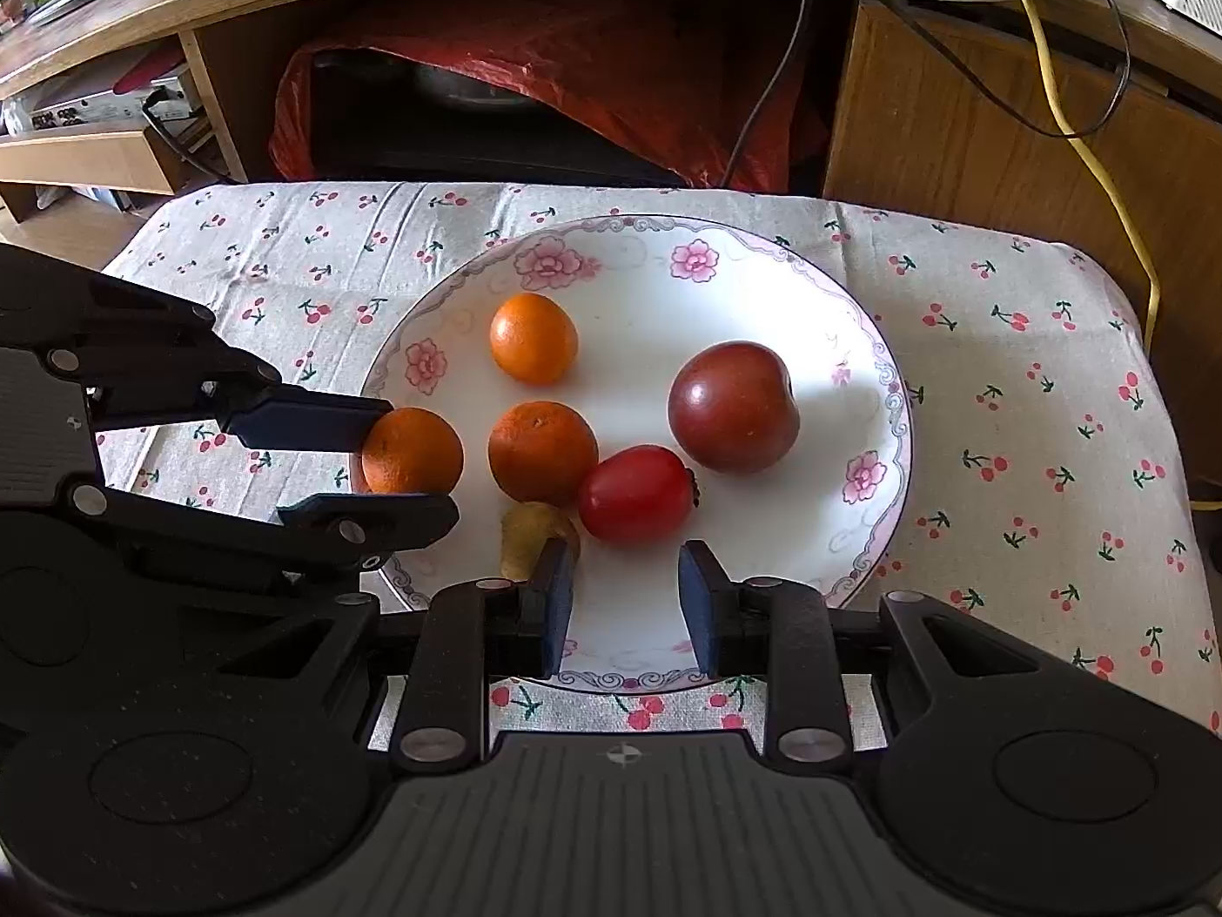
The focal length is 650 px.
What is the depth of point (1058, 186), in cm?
24.1
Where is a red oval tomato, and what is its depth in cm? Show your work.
Position in the image: (641, 494)
Endpoints: (578, 511), (695, 481)
Span in pixels = √((695 − 578)² + (511 − 481)²) = 121 px
Real span ≈ 3.5 cm
Distance from the camera = focal length × real span / span in pixels = 650 × 3.5 / 121 = 18.8 cm
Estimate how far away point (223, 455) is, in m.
0.22
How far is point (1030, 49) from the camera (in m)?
0.20
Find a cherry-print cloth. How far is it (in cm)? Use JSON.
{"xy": [1047, 517], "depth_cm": 19.2}
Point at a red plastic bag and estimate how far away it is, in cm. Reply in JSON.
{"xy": [660, 62], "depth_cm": 35.2}
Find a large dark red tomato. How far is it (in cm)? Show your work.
Position in the image: (733, 411)
Endpoints: (715, 346), (748, 473)
Span in pixels = √((748 − 715)² + (473 − 346)²) = 131 px
Real span ≈ 3.9 cm
Distance from the camera = focal length × real span / span in pixels = 650 × 3.9 / 131 = 19.4 cm
